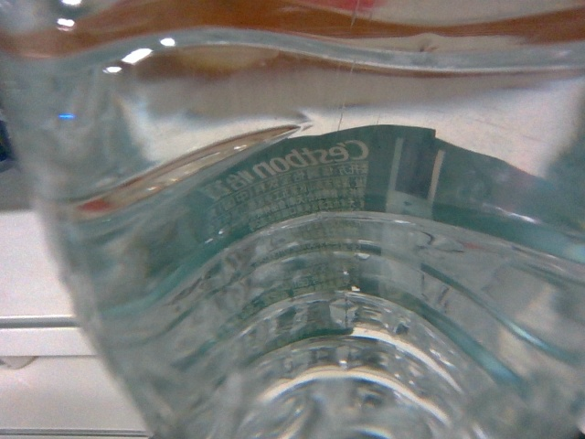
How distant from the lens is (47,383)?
0.574 metres

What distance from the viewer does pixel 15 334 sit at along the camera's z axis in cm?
28.8

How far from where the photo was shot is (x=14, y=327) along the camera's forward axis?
0.943 feet
